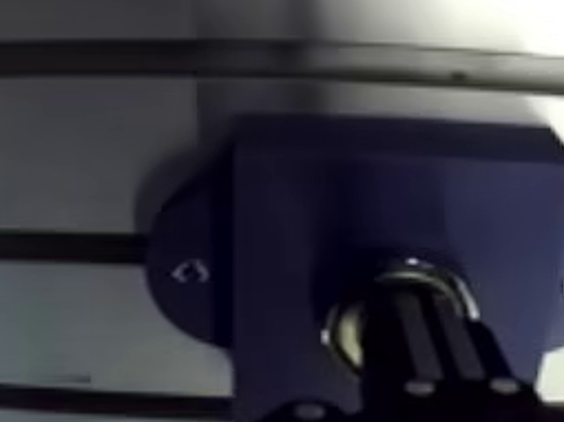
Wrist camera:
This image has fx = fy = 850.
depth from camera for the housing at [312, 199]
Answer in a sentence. From the viewpoint of this photo, the housing at [312, 199] is 7.0 inches away.
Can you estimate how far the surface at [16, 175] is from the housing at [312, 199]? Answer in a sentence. The surface at [16, 175] lies at a distance from the housing at [312, 199] of about 3.0 inches.
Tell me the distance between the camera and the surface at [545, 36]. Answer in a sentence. The surface at [545, 36] has a depth from the camera of 7.4 inches.
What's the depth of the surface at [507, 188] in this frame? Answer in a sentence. The depth of the surface at [507, 188] is 7.0 inches.
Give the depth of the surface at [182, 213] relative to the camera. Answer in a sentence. From where the picture was taken, the surface at [182, 213] is about 7.8 inches away.
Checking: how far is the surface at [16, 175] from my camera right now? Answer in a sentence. The z-distance from the camera to the surface at [16, 175] is 8.0 inches.
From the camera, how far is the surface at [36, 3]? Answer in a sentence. The camera sees the surface at [36, 3] at a depth of 7.3 inches.
